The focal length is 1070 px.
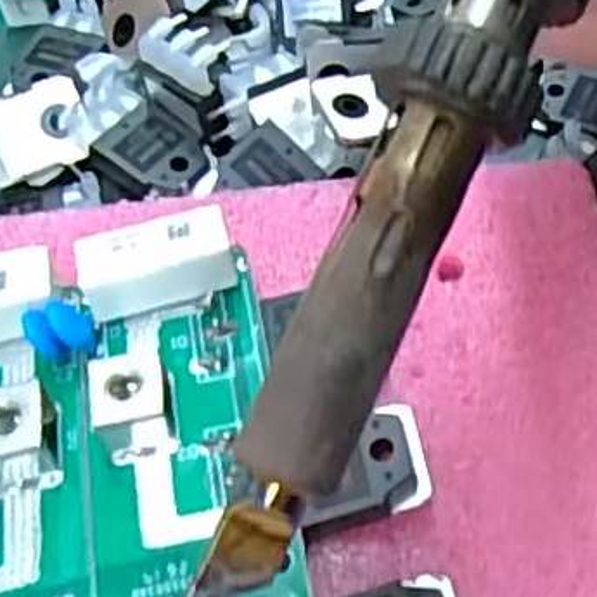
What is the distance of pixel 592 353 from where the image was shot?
16.5 centimetres

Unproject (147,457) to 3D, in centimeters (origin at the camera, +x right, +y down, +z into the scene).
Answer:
(-2.1, 2.2, 15.5)

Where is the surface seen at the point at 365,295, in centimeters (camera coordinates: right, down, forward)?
(0.7, 0.0, 11.4)

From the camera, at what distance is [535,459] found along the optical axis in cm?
15.6

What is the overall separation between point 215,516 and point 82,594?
19 mm

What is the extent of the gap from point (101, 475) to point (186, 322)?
0.085 feet

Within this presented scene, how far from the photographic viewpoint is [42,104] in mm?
205

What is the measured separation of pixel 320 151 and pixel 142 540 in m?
0.083

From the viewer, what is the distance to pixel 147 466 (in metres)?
0.154

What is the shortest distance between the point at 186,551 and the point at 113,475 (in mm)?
16

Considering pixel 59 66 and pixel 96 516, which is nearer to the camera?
pixel 96 516

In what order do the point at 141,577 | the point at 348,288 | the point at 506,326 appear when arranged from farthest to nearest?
the point at 506,326, the point at 141,577, the point at 348,288

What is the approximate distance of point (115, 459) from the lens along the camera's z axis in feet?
0.508

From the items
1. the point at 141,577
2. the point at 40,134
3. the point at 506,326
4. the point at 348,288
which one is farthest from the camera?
the point at 40,134

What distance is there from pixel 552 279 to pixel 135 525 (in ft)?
0.245

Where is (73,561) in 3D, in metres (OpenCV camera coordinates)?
(-0.029, 0.034, 0.147)

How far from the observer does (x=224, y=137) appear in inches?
7.99

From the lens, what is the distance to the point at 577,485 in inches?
6.03

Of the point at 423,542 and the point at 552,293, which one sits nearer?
the point at 423,542

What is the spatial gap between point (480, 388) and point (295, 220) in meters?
0.045

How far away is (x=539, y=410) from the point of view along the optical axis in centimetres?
16.0

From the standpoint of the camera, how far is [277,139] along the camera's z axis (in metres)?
0.200

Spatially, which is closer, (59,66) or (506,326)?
(506,326)
